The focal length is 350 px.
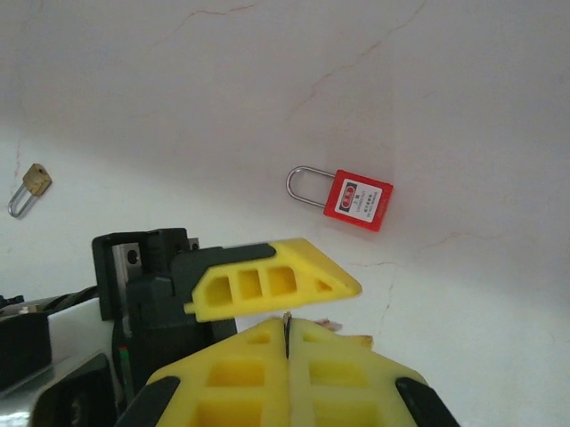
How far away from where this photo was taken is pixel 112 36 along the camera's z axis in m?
0.38

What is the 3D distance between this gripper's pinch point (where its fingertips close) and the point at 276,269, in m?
0.04

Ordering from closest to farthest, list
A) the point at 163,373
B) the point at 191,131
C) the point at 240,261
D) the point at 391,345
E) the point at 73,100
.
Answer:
the point at 163,373
the point at 240,261
the point at 391,345
the point at 191,131
the point at 73,100

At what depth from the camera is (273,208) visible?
315mm

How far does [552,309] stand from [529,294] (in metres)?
0.02

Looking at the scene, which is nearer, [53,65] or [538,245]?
[538,245]

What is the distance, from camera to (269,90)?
1.046ft

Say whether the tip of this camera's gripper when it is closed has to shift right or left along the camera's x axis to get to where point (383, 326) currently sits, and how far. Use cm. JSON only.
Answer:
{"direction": "right", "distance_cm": 7.9}

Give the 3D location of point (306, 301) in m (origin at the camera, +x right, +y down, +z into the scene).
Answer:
(0.009, 0.032, 0.128)

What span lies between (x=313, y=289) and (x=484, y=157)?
0.20 m

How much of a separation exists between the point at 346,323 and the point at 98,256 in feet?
0.69

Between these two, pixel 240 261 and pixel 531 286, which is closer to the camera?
pixel 240 261

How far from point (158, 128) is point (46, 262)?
0.709 ft

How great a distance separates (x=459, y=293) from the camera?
10.37 inches

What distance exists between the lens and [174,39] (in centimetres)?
35.5

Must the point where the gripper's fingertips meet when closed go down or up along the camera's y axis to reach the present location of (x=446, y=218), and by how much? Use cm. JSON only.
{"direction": "up", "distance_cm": 3.0}

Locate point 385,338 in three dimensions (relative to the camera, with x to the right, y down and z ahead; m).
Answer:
(0.082, 0.101, 0.280)

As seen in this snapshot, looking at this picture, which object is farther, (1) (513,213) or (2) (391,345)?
(2) (391,345)

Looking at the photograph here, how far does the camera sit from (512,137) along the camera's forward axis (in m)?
0.25

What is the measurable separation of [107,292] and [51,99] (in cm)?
38.0

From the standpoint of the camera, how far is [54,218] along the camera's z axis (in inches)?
16.01

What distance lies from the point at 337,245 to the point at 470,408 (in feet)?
0.51

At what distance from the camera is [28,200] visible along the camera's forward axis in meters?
0.42

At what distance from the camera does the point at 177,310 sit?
0.425 ft

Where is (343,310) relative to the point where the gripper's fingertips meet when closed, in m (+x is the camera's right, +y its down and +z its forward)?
(0.049, 0.047, 0.198)

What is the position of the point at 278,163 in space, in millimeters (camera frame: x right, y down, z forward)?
(-4, -45, 314)

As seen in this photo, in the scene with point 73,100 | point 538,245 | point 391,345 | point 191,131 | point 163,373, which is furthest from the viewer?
point 73,100
